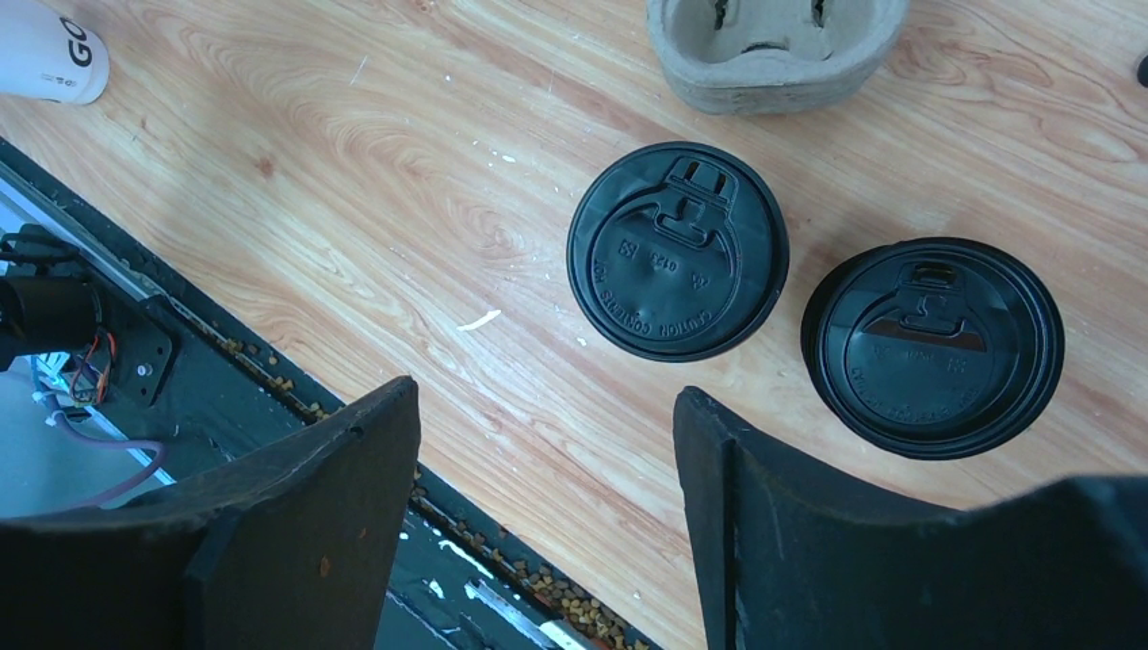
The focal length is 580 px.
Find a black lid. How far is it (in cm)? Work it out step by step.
Position in the image: (680, 244)
Edge pixels: (567, 251), (787, 251)
Size in the image = 787 - 567 = 220 px
Physical size ~ 8.6 cm
Depth = focal length * physical size / size in the image = 580 * 8.6 / 220 = 22.7 cm
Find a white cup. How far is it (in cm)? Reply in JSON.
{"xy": [53, 54], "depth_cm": 42.9}
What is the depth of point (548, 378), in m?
0.374
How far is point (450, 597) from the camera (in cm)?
40.7
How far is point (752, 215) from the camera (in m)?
0.215
